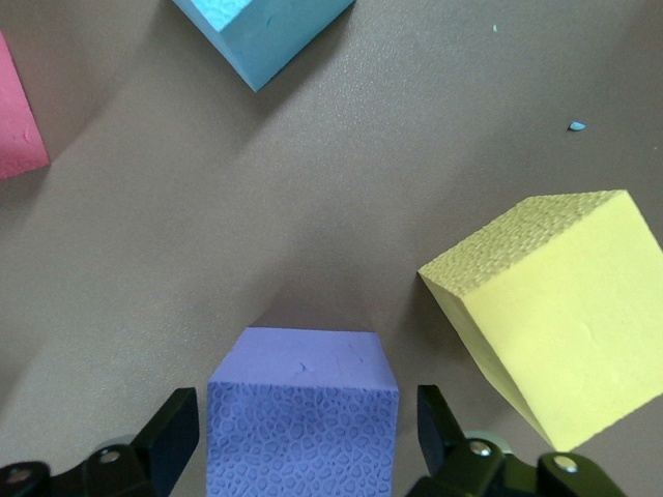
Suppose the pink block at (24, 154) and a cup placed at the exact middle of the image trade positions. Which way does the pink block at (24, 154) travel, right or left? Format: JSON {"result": "right"}
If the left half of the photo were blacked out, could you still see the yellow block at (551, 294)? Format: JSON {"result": "yes"}
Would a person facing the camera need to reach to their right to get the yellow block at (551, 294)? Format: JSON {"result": "no"}
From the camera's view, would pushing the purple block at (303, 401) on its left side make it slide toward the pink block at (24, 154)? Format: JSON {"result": "no"}
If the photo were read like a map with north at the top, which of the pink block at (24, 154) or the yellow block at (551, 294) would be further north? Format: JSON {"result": "the pink block"}
